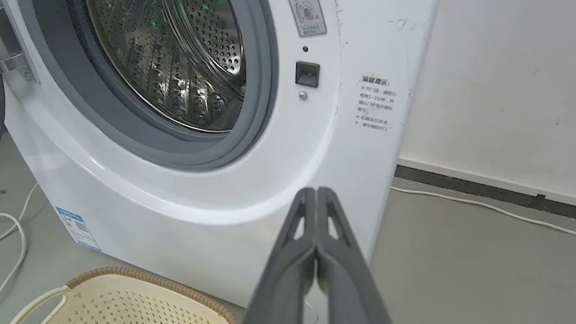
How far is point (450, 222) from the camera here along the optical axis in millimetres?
768

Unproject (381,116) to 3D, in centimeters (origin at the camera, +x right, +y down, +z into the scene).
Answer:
(8.0, -3.9, 27.5)

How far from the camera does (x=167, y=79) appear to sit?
48.6cm

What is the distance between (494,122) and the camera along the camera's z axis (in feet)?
2.40

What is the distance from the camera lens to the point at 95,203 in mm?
564

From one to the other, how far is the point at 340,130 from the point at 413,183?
2.180ft

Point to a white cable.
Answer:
[24,249]

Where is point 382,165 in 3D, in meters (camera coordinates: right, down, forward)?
(0.089, 0.003, 0.300)

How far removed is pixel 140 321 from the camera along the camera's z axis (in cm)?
55.9

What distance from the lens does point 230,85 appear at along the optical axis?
437mm

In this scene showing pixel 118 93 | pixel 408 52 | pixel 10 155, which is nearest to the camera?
pixel 408 52

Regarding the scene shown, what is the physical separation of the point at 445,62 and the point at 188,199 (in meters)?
0.62

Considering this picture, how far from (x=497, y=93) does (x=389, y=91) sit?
0.59 meters

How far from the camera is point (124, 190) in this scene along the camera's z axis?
0.51 m

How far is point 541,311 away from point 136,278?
2.456 feet

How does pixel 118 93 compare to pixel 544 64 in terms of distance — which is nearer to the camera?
pixel 118 93

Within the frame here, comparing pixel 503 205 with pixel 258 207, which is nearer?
pixel 258 207

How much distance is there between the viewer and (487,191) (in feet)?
2.67
